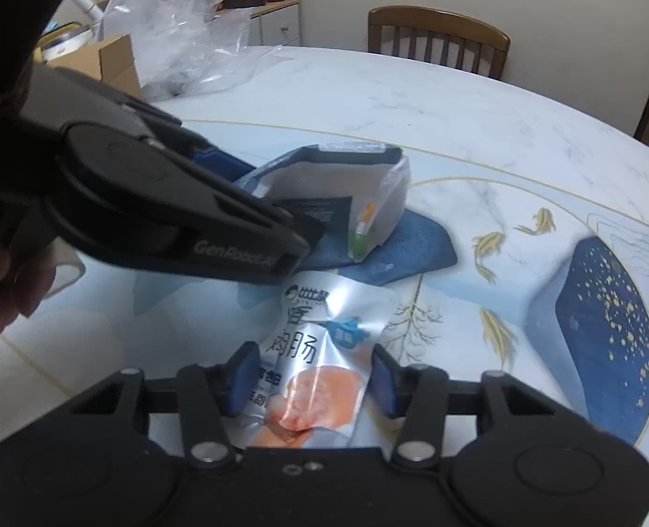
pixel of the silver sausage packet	[318, 348]
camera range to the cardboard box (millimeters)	280
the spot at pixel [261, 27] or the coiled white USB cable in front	not in view
